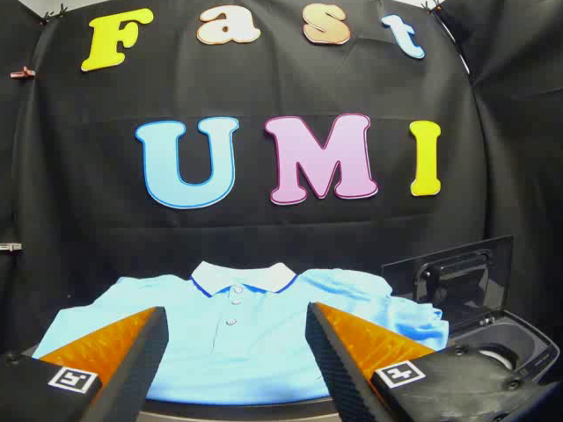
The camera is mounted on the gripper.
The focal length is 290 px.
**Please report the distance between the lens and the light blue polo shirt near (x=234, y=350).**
Approximately 22.0 centimetres

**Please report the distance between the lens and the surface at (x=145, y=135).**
Approximately 80.7 centimetres

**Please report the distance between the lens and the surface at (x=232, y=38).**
Approximately 83.6 centimetres

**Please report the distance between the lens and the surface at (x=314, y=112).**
Approximately 90.1 centimetres

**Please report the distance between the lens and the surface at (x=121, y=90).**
Approximately 77.8 centimetres

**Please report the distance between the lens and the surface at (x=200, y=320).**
Approximately 27.5 centimetres

